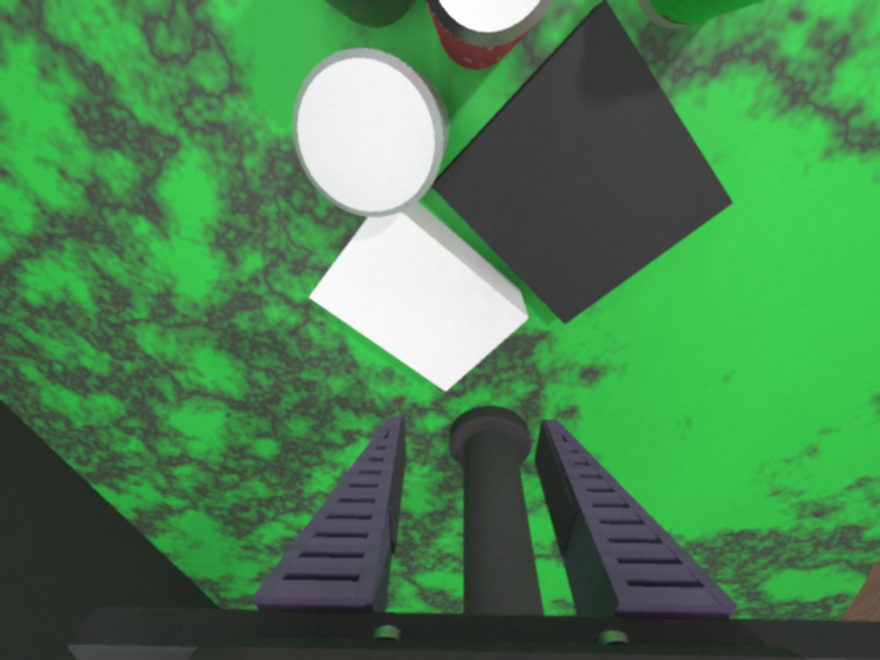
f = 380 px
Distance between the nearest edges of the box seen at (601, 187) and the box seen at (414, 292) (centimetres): 1.1 cm
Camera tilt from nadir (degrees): 31°
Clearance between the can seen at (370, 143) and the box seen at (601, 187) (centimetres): 0.6 cm
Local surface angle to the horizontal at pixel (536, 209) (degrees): 0°
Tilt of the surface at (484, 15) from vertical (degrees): 90°
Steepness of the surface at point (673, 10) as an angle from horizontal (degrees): 90°
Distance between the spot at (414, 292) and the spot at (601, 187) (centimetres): 15.3 cm
